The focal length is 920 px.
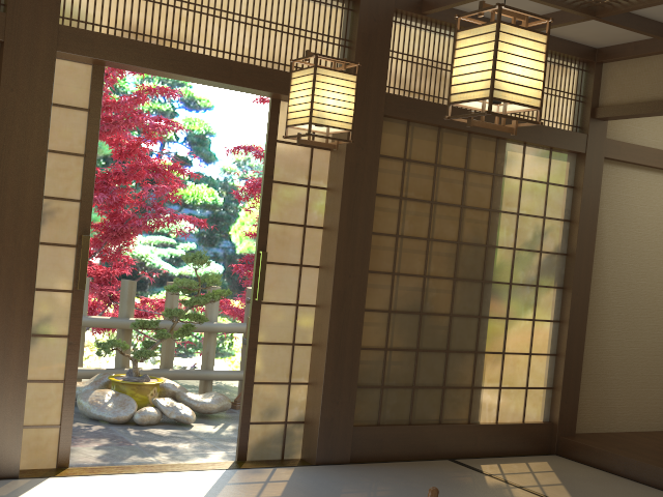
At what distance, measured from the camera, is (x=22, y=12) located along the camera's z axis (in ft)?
15.3

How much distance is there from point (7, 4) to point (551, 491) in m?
4.11

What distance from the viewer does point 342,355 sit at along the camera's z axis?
5741 mm

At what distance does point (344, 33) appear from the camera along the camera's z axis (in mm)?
5745

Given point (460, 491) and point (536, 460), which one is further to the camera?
point (536, 460)

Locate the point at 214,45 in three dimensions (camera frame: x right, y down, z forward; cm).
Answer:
(-67, -117, 531)

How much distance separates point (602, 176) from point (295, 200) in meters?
2.56

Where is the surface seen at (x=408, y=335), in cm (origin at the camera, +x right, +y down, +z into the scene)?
(51, 58, 611)

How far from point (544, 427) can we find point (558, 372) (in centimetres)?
42

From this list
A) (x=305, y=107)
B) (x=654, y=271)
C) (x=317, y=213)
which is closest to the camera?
(x=305, y=107)

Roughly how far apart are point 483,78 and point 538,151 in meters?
3.81

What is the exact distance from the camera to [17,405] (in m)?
4.75

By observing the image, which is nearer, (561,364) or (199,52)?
(199,52)

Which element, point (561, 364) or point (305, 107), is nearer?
point (305, 107)

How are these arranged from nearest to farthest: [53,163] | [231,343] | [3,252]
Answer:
[3,252], [53,163], [231,343]

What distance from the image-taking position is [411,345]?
6126 mm

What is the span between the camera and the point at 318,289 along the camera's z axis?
5826 mm

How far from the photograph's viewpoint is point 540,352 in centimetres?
672

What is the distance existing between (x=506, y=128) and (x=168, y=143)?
9106mm

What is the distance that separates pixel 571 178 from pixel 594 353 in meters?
1.35

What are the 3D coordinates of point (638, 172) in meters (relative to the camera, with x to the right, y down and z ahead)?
(2.38, -0.59, 7.12)

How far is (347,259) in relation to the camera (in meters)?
5.73

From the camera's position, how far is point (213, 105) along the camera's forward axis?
1193 cm
